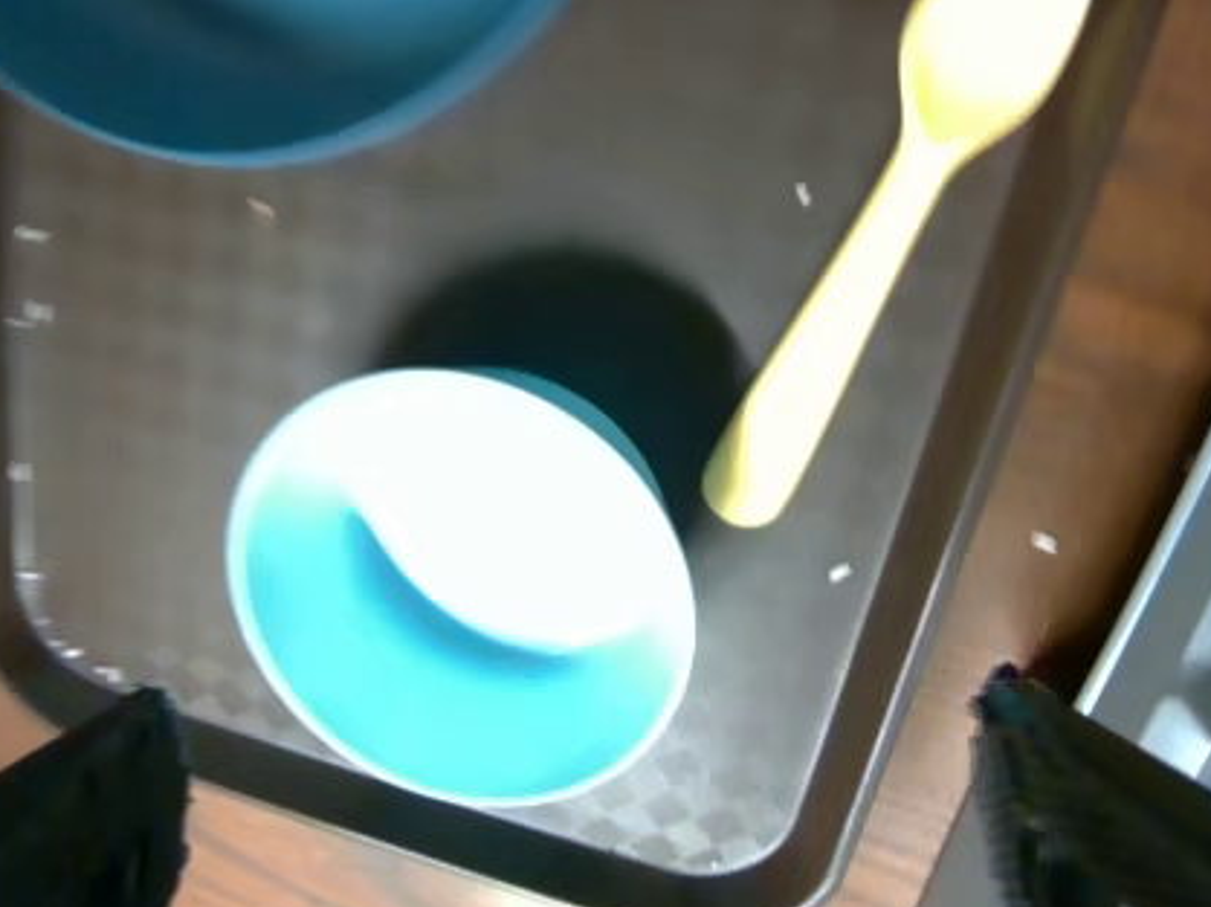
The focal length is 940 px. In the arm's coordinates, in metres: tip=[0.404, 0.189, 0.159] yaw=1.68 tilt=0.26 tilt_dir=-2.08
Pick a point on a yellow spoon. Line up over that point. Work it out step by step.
Yellow spoon: pixel (998, 7)
Where the gripper would land: (697, 386)
Gap right in the image ≈ 0.062 m
Gap up in the image ≈ 0.091 m
Image right, in the arm's axes = (cos(yaw), sin(yaw)) = (cos(1.68), sin(1.68)) = (-0.109, 0.994)
Image up, in the arm's axes = (-sin(yaw), cos(yaw)) = (-0.994, -0.109)
Move = gap right * image right + gap up * image up = 0.062 * (-0.109, 0.994) + 0.091 * (-0.994, -0.109) = (-0.097, 0.052) m
Goal = tip + move = (0.404, 0.189) + (-0.097, 0.052) = (0.307, 0.241) m
Distance to move = sqrt((-0.097)^2 + 0.052^2) = 0.110 m
Lined up before the move (within 0.02 m)? 0.110 >= 0.02, so no
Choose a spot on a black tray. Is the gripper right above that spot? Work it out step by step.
Black tray: pixel (633, 192)
Where the gripper would land: (697, 386)
Gap right in the image ≈ -0.018 m
Gap up in the image ≈ 0.050 m
Image right, in the arm's axes = (cos(yaw), sin(yaw)) = (cos(1.68), sin(1.68)) = (-0.109, 0.994)
Image up, in the arm's axes = (-sin(yaw), cos(yaw)) = (-0.994, -0.109)
Move = gap right * image right + gap up * image up = -0.018 * (-0.109, 0.994) + 0.050 * (-0.994, -0.109) = (-0.048, -0.023) m
Goal = tip + move = (0.404, 0.189) + (-0.048, -0.023) = (0.356, 0.166) m
Distance to move = sqrt((-0.048)^2 + (-0.023)^2) = 0.053 m
Lined up (within 0.02 m)? 0.053 >= 0.02, so no
